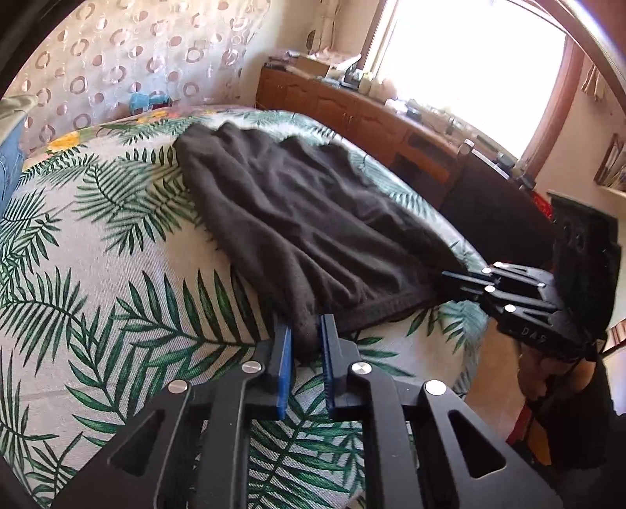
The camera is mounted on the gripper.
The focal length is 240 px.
distance from camera to the spot at pixel (291, 437)? Answer in a sentence.
The depth is 94 mm.

How far apart are the spot at pixel (259, 208) and the spot at pixel (155, 154) in real space, point to point? Tell me briefly.
~163 mm

How much distance separates the camera from the spot at pixel (259, 208)? Tell me briefly.
Close to 169 mm.

what depth is the spot at pixel (155, 154) at
Tell me briefly.
Close to 211 mm.

From this vantage point, how far off is the spot at pixel (380, 287)? Answer in a sentence.
It's about 161 mm away.

Compute the depth of the spot at pixel (364, 102) in camera coordinates. Tell me briefly.
1154 mm or so.

From the camera, how far is the spot at pixel (110, 340)? Tell me briefly.
94 mm, roughly.

